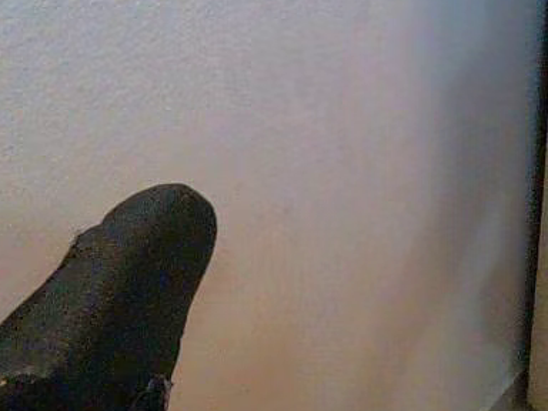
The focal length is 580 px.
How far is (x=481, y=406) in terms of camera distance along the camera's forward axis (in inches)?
31.15

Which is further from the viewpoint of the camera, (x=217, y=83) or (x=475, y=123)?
(x=475, y=123)

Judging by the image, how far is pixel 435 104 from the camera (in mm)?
376

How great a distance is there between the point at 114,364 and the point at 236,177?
9.00 inches

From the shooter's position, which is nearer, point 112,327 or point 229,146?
point 112,327

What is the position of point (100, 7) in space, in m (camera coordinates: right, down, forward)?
(-0.062, -0.071, 0.216)

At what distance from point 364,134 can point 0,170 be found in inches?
7.79

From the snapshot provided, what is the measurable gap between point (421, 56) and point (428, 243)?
6.83 inches

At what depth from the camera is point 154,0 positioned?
227 mm

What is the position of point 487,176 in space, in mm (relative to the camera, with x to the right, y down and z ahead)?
(176, -24, 465)

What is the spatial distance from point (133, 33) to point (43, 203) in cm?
7.5

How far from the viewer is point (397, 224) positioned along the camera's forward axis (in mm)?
420

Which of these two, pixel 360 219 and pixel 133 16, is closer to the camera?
pixel 133 16

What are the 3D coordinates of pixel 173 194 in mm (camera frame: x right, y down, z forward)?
(-16, -2, 96)

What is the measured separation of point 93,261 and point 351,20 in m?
0.246

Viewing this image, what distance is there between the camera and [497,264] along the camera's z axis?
56.8cm

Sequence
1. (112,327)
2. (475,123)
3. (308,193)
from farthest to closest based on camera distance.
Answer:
(475,123) > (308,193) > (112,327)

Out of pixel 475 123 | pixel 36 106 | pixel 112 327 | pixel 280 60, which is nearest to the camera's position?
pixel 112 327

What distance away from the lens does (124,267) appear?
0.076 meters

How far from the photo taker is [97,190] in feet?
0.822

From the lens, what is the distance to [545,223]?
550mm

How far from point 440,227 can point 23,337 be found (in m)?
0.424

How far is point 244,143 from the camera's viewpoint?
0.290m
